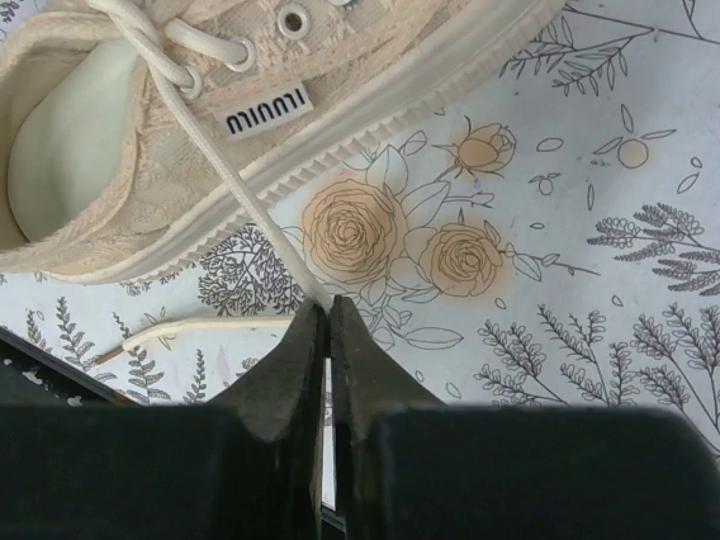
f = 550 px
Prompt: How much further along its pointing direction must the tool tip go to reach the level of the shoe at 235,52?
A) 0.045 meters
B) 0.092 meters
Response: A

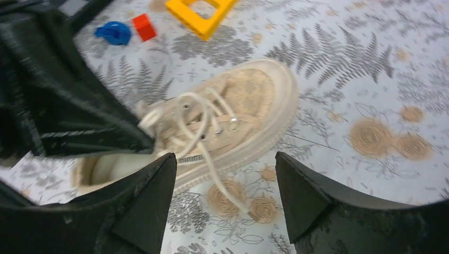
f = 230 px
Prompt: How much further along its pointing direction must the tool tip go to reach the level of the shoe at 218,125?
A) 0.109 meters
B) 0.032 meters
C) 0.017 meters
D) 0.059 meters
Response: D

